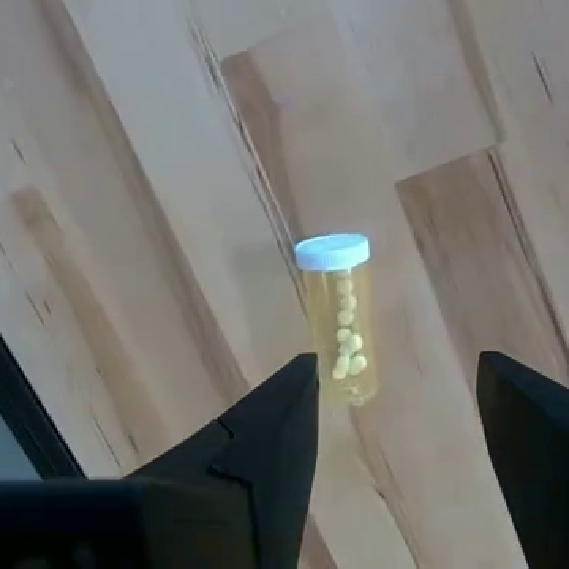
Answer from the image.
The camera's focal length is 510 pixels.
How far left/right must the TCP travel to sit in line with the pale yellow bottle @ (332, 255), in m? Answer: Best guess: 0.020 m left.
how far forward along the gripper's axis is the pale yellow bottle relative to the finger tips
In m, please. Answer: 0.083 m forward.
